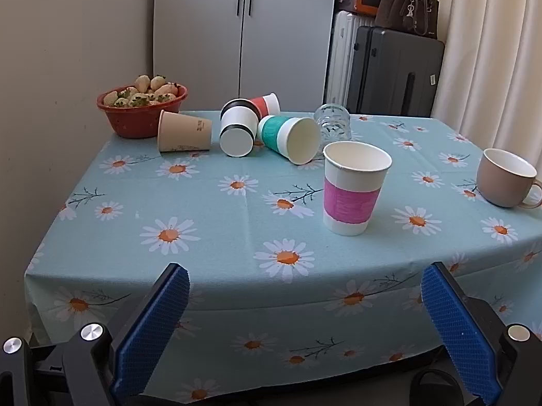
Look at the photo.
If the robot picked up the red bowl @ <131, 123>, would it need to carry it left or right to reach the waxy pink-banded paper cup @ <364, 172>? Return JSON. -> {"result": "right"}
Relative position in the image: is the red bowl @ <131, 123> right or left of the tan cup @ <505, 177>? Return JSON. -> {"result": "left"}
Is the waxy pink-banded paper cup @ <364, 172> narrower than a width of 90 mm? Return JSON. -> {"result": true}
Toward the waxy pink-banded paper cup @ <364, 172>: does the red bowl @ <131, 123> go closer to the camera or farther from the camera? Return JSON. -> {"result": "closer"}
